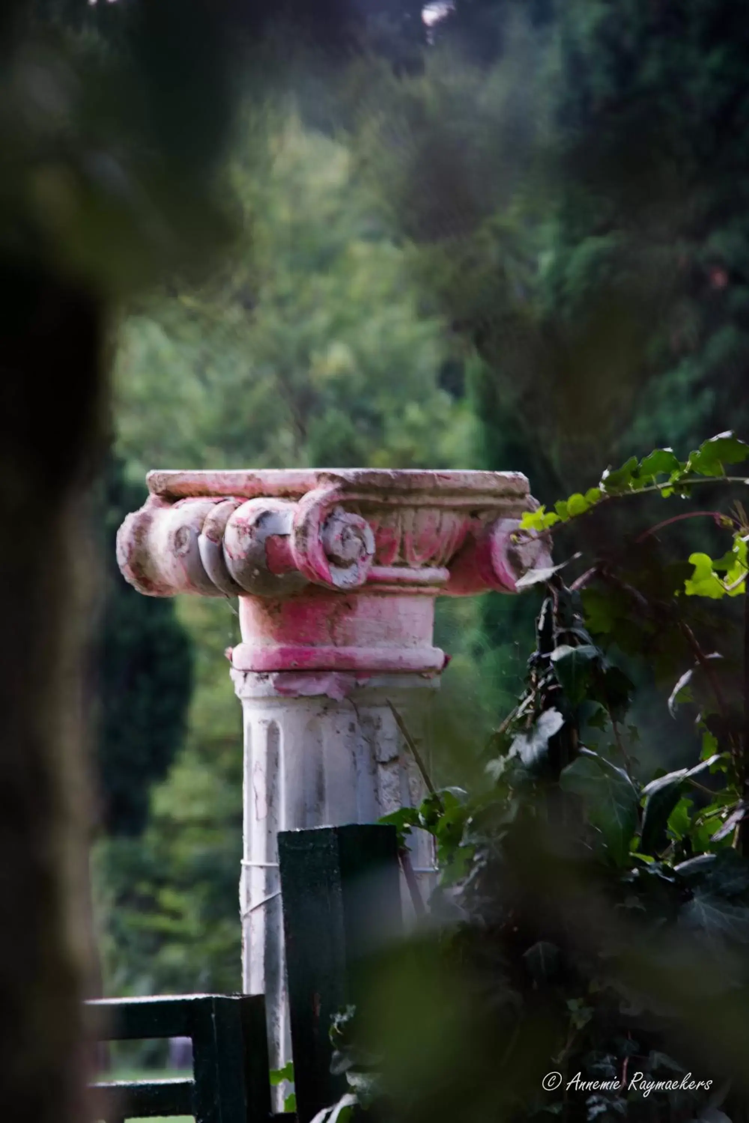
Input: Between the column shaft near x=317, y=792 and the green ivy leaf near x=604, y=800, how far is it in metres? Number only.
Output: 1.06
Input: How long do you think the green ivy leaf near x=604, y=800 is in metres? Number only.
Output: 0.09
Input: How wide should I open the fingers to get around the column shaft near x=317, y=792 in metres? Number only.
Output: 0.23
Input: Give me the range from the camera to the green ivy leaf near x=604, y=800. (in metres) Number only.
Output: 1.71
